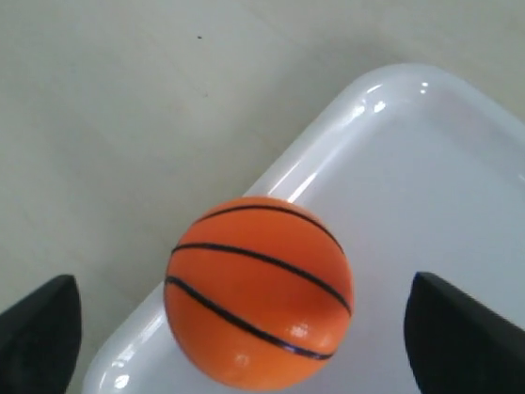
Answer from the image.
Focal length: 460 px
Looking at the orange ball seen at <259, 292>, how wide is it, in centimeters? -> 5.4 centimeters
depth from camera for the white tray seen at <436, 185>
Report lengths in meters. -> 0.189 meters
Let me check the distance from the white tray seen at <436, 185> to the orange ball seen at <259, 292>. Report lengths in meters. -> 0.103 meters
